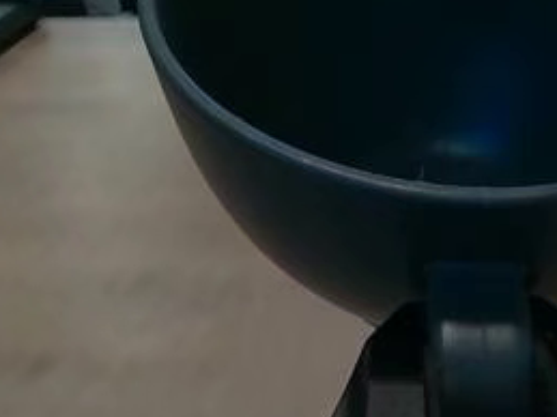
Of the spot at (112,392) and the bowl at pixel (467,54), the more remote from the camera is the spot at (112,392).
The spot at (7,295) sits 42 cm from the camera.
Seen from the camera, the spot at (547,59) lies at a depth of 16 cm.
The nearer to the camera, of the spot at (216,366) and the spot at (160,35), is the spot at (160,35).
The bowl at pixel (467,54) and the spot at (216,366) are 21 cm apart.
